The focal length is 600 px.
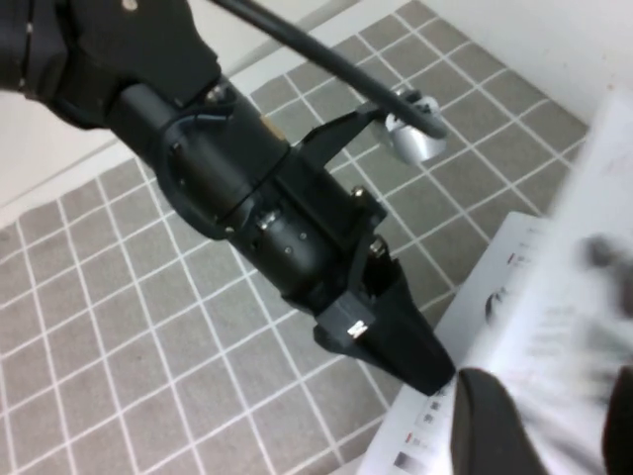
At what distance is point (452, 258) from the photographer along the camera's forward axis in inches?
16.47

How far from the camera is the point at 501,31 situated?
479 millimetres

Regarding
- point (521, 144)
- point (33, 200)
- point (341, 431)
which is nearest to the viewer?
point (341, 431)

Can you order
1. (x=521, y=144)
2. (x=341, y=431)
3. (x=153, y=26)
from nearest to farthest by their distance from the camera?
(x=153, y=26)
(x=341, y=431)
(x=521, y=144)

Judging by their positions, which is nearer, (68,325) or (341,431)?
(341,431)

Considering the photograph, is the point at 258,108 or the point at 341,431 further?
the point at 258,108

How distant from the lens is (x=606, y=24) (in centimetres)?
36.5

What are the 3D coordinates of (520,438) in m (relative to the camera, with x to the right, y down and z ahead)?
(0.030, 0.028, 0.089)

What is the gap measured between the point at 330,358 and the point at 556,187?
20.1 centimetres

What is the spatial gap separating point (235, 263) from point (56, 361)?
0.499ft

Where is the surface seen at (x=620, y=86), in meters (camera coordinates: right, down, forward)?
(0.196, -0.105, 0.387)

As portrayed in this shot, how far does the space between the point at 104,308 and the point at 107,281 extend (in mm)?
25

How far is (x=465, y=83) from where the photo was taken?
0.509 m

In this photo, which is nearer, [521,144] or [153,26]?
[153,26]

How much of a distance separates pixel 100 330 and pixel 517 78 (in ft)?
1.276

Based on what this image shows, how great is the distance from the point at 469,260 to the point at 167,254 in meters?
0.238

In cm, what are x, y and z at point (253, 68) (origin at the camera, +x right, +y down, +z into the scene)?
(-6.0, -17.9, 59.4)

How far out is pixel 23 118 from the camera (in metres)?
0.559

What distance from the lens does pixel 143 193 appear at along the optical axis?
1.756 feet

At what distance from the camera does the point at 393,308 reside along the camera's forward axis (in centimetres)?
28.7

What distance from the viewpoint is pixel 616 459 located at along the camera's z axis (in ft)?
0.371

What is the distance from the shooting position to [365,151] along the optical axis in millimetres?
495

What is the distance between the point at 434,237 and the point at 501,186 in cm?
6.4
